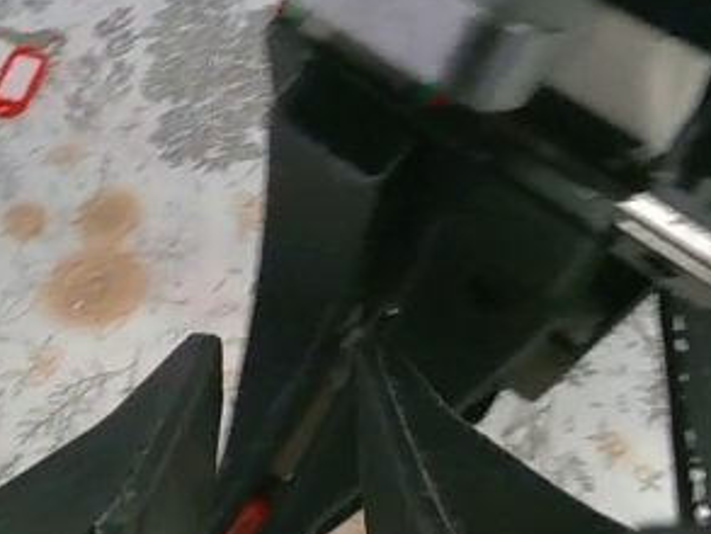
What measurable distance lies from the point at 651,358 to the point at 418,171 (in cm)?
26.3

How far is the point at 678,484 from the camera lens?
344 mm

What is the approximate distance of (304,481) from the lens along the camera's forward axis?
0.179 m

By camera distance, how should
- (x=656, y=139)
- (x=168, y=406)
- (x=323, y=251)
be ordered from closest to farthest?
1. (x=168, y=406)
2. (x=656, y=139)
3. (x=323, y=251)

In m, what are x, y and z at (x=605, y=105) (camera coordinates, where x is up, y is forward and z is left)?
(0.022, 0.131, -0.034)

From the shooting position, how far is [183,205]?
431 millimetres

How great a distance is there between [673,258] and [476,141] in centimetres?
3.2

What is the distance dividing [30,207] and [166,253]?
2.92 inches

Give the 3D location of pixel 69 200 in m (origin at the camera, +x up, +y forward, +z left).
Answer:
(0.031, 0.434, 0.134)

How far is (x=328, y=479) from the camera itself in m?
0.177

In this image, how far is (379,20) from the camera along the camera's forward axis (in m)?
0.088

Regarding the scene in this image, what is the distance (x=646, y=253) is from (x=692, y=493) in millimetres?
231

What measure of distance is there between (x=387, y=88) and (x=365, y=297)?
0.124 feet

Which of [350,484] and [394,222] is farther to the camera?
[350,484]

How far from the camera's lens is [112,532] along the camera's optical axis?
0.241ft

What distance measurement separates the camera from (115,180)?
442 millimetres

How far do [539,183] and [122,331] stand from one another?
0.935 ft

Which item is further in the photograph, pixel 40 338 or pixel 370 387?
pixel 40 338

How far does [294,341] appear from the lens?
168mm

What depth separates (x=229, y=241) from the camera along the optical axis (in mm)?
418

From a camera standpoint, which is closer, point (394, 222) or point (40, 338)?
point (394, 222)

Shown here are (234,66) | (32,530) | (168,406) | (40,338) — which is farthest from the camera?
(234,66)

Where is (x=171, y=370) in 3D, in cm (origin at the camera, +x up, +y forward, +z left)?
(-1.4, 12.5, 2.5)
